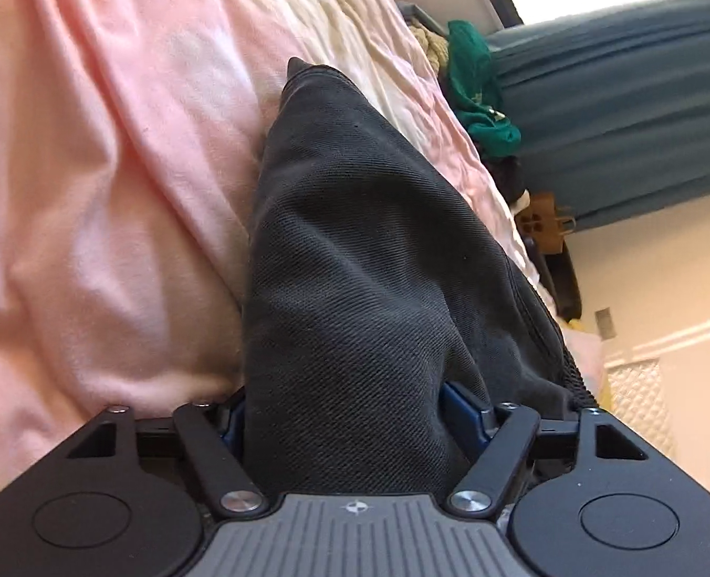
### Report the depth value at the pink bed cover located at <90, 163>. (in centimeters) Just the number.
8.9

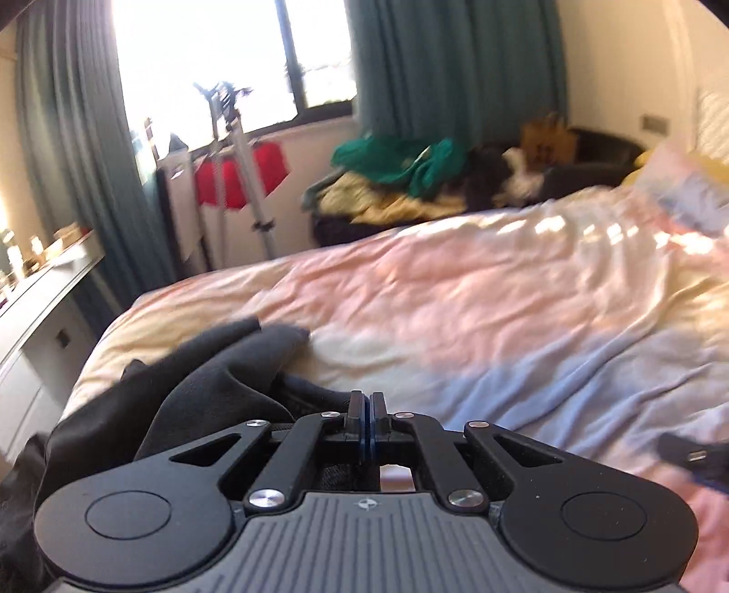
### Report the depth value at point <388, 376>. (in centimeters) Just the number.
38.2

